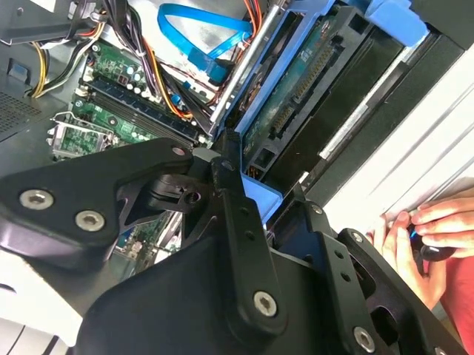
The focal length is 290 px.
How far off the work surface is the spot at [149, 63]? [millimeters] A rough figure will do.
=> About 71 mm.
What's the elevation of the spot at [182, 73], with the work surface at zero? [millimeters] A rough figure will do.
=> About 58 mm.
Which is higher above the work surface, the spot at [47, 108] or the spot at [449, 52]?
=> The spot at [449, 52].
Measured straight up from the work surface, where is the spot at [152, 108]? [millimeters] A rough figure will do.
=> About 26 mm.
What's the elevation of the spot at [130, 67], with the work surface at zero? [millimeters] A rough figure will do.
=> About 21 mm.
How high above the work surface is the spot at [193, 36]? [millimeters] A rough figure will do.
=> About 0 mm.
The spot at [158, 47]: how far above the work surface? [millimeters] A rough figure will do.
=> About 0 mm.
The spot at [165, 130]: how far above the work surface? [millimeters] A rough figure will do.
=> About 22 mm.
